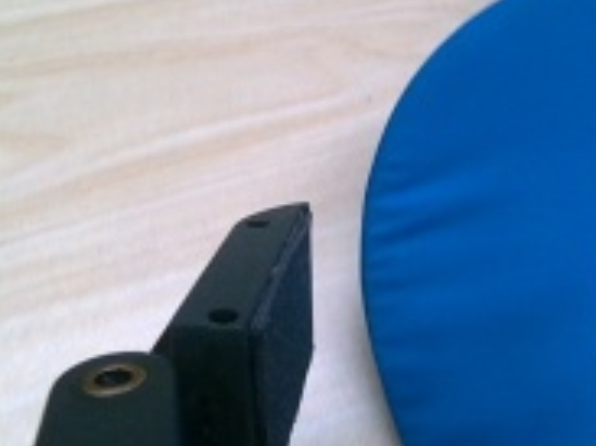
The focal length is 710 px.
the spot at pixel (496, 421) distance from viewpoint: 12.9 centimetres
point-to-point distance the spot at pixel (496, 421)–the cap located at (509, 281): 2.9 centimetres
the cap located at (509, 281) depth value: 14.0 centimetres
